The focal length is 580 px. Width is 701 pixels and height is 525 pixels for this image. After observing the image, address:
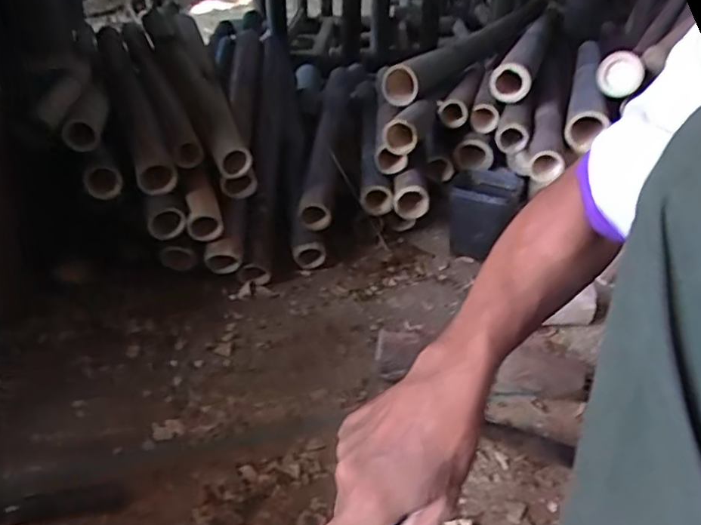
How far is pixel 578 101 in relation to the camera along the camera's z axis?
1.253 meters

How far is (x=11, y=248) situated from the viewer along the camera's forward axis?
0.824m

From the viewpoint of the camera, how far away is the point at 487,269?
0.436 metres

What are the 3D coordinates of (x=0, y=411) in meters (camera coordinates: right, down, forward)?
(-0.419, 0.178, 0.692)

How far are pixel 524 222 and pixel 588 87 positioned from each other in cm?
96.8

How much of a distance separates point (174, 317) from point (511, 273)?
0.569 metres

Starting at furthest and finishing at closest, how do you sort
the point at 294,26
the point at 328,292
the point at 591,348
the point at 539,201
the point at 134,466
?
the point at 294,26 → the point at 328,292 → the point at 591,348 → the point at 134,466 → the point at 539,201

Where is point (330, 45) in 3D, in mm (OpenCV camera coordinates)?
(-73, -788, 2107)

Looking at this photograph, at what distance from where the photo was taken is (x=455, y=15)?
2514 mm

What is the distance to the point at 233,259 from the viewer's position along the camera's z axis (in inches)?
34.62

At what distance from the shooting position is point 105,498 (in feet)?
1.925

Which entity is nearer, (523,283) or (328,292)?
(523,283)

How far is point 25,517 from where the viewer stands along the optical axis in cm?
56.3

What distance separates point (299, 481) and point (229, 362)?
0.217 metres

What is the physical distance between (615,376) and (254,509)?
387mm

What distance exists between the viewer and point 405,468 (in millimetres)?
354

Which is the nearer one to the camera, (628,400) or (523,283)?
(628,400)

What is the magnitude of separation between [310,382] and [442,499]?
0.397 metres

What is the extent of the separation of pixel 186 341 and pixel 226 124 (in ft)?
1.673

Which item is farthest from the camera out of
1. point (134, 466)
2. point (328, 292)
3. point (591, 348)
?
point (328, 292)

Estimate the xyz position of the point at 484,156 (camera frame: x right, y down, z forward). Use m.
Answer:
(0.245, -0.194, 1.058)

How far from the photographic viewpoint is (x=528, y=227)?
444mm

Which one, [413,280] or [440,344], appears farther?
[413,280]
